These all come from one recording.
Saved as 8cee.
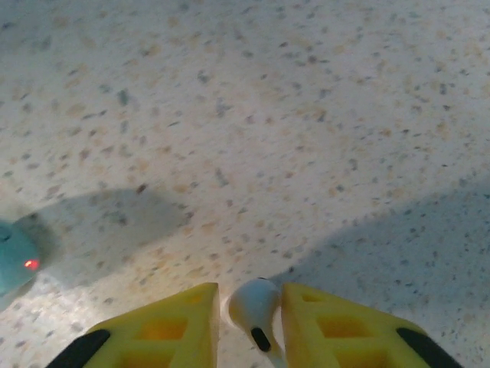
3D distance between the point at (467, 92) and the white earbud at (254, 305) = 5 inches
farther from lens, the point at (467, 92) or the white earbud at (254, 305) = the point at (467, 92)
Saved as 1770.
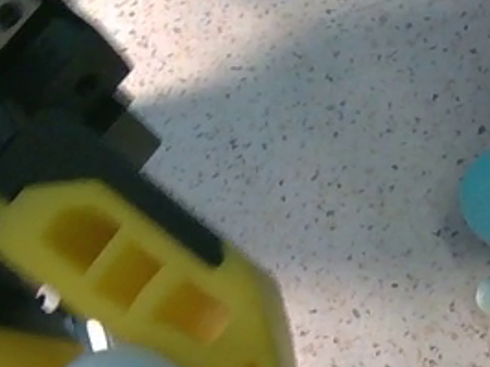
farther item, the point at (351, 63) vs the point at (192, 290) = the point at (351, 63)
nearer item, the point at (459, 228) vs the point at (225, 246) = the point at (225, 246)
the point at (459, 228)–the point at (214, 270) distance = 7 inches
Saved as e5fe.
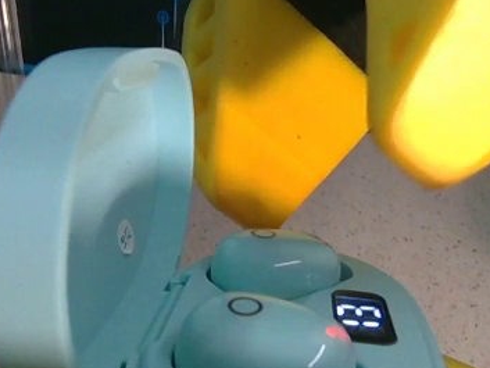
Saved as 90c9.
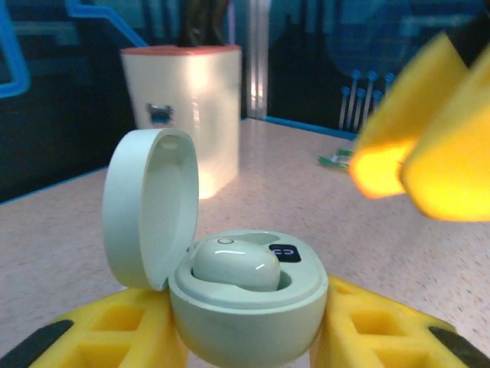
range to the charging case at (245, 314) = 2 inches
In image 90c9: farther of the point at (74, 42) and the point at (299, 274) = the point at (74, 42)
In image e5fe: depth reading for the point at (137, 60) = 3 inches
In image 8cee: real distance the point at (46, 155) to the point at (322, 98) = 4 inches
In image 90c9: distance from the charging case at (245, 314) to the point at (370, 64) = 28 inches
